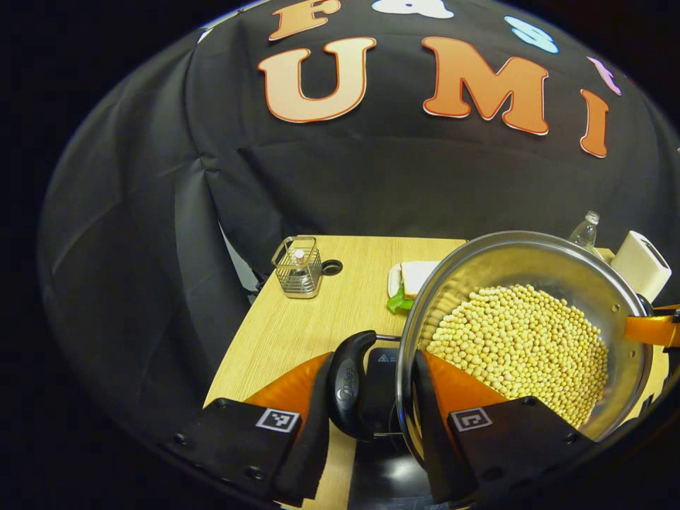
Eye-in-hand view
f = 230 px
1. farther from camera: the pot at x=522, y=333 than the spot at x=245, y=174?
No
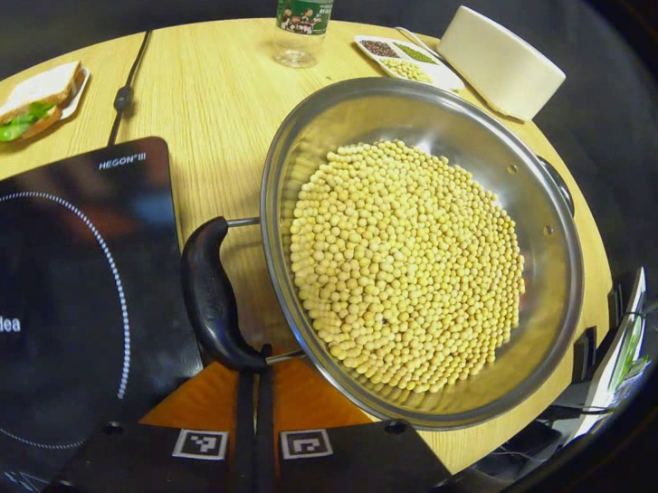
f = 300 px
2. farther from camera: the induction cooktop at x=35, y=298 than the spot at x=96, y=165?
No
